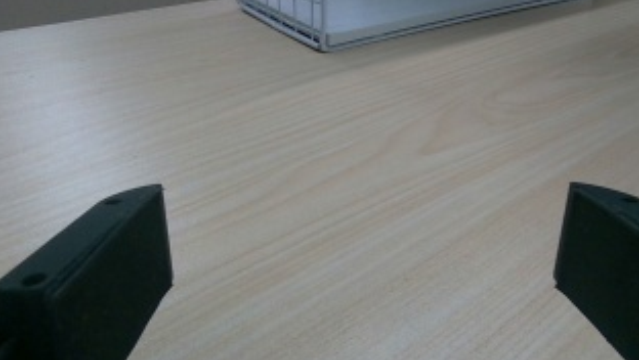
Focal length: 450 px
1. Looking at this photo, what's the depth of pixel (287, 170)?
229 mm or so.
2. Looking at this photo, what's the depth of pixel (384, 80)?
318 mm or so.
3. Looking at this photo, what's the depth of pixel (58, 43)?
365 mm or so.
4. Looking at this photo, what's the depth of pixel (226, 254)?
182 mm or so.
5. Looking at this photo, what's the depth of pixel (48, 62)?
334 mm or so.
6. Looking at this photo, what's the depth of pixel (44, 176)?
222 mm or so.
